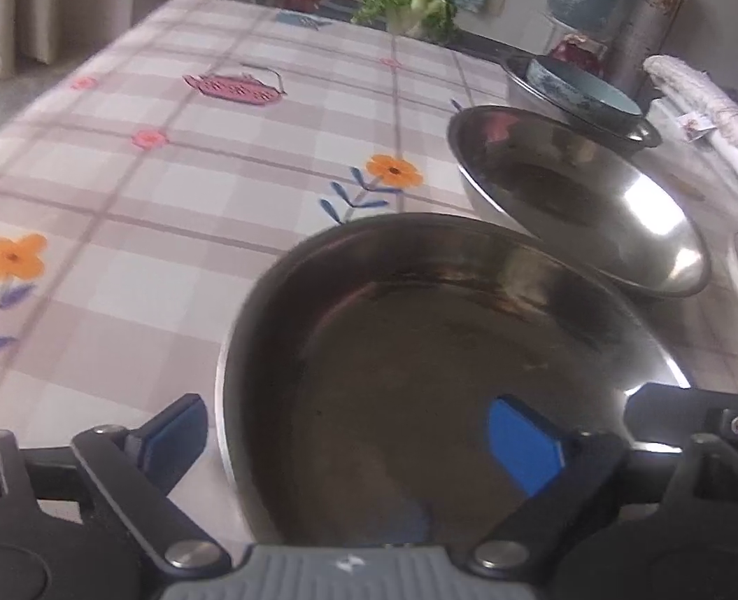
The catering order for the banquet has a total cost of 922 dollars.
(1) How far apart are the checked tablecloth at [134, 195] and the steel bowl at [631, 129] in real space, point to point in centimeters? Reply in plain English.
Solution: Going straight from the checked tablecloth at [134, 195] to the steel bowl at [631, 129] covers 39.7 cm.
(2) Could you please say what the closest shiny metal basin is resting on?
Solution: The patterned tablecloth.
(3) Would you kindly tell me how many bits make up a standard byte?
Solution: Eight bits.
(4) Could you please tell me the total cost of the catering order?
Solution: The catering order costs 922 dollars in total.
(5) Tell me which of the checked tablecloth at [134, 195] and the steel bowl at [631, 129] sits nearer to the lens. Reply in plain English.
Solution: Of the checked tablecloth at [134, 195] and the steel bowl at [631, 129], the camera is closer to the checked tablecloth.
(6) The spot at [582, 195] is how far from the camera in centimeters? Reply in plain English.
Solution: The spot at [582, 195] lies at roughly 35.6 cm from the camera.
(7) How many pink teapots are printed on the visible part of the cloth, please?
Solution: One teapot.
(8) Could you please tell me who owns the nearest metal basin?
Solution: Sorry, the photo can't show that.
